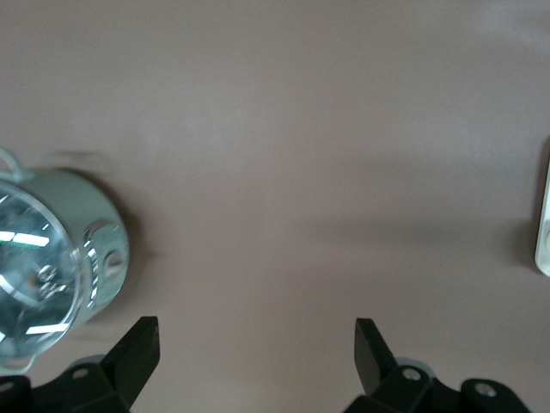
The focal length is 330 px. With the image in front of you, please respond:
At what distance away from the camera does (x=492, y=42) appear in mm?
459

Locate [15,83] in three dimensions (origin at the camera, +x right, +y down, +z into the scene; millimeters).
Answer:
(-399, -192, 503)

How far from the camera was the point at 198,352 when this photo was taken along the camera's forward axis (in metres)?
0.569

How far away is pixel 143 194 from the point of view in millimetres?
524

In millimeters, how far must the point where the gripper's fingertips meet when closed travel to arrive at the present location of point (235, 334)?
425

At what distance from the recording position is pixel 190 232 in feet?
1.745

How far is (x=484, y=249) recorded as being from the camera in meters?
0.511

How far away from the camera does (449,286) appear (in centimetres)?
52.5

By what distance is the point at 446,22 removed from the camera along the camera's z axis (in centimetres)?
45.8

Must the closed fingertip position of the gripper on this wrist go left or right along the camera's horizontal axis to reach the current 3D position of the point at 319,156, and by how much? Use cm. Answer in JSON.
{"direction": "right", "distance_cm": 7.3}

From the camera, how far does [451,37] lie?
461mm

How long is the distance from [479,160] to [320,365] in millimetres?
410

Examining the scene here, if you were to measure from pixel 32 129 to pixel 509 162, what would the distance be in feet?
2.385

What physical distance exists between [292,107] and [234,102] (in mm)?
87

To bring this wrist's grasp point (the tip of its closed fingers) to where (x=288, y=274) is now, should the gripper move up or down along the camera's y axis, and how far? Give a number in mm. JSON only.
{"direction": "down", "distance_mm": 40}

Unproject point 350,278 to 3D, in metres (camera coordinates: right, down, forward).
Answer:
(0.115, 0.108, 0.531)

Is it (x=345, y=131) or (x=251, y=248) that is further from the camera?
(x=251, y=248)

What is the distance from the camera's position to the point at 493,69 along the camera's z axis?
46.5 cm

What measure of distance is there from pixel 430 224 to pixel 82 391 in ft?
1.660

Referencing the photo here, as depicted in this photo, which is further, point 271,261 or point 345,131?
point 271,261

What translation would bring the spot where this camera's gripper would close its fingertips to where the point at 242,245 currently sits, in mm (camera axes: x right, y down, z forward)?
(-45, -6, 367)

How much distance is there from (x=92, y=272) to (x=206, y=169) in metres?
0.211

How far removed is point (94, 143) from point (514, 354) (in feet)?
2.470

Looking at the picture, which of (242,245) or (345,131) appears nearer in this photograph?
(345,131)

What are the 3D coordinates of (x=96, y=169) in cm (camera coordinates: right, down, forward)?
(-28.5, -6.5, 52.1)
